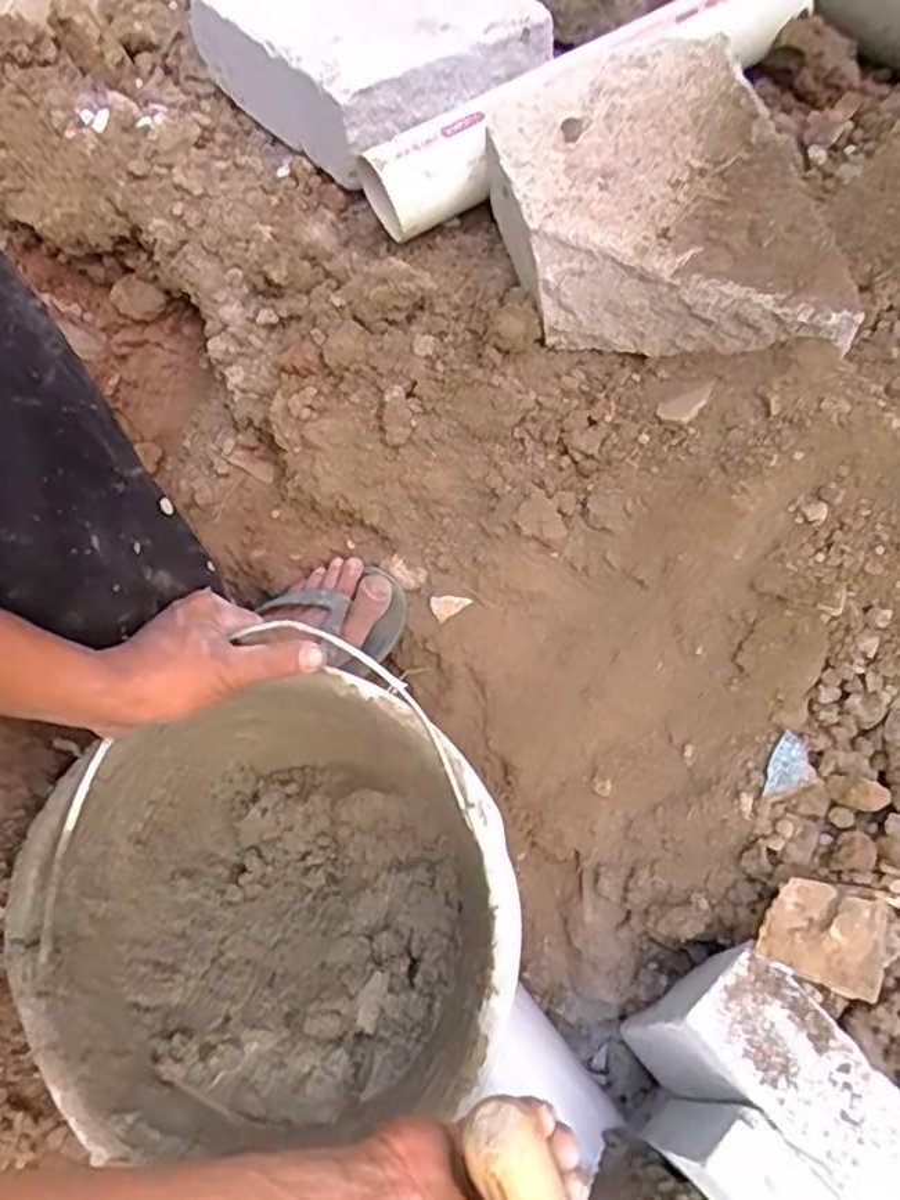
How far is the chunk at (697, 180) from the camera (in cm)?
61.5
